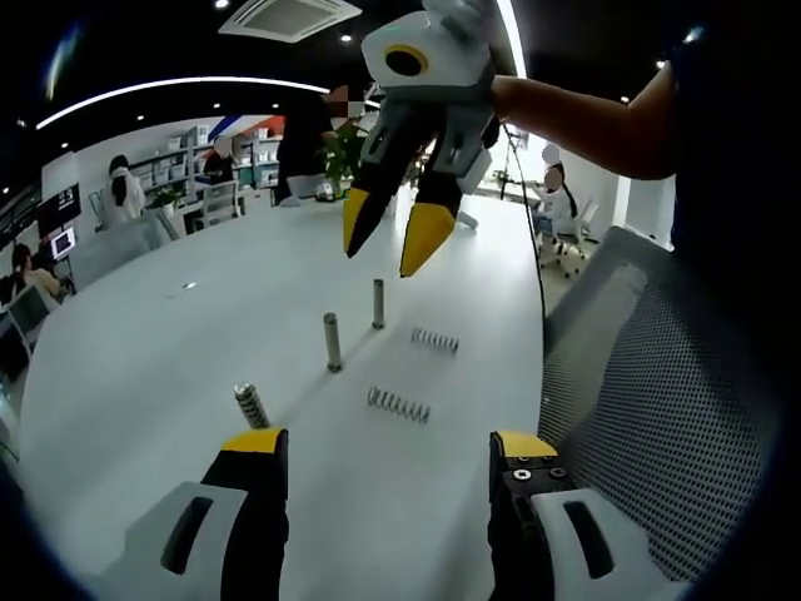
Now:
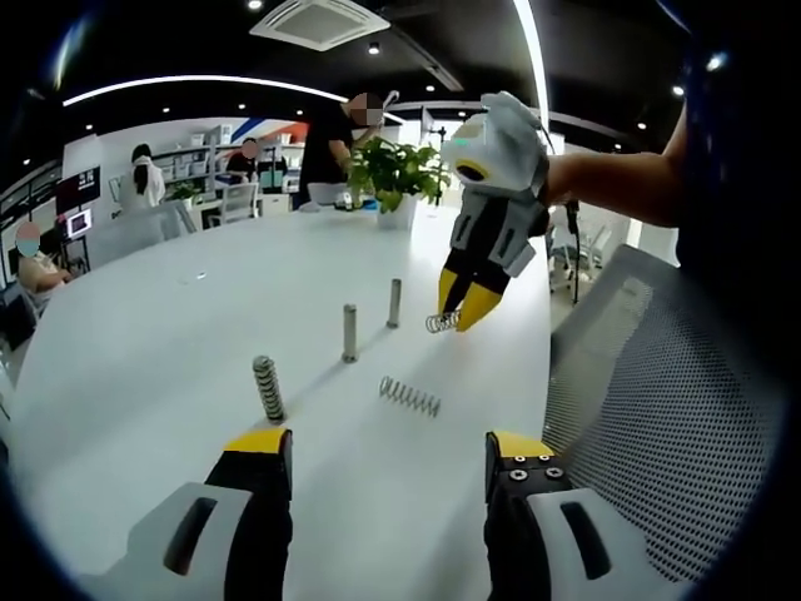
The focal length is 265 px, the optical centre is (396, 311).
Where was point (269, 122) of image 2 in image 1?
[245, 118]
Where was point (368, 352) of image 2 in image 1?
[354, 359]
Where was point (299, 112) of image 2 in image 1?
[275, 105]
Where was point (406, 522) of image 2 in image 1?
[402, 535]
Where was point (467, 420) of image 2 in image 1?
[460, 425]
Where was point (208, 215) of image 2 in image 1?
[191, 219]
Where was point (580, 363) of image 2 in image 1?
[574, 353]
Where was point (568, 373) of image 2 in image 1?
[563, 363]
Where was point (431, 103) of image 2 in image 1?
hidden
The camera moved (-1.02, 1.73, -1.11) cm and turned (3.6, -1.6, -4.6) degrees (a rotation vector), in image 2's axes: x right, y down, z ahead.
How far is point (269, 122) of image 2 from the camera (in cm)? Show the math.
Match in image 1: (245, 118)
Lens distortion: too large to triangulate
Estimated depth ≈ 377.0 cm
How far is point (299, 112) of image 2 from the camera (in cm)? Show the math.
Match in image 1: (275, 105)
Lens distortion: too large to triangulate
Estimated depth ≈ 385.0 cm
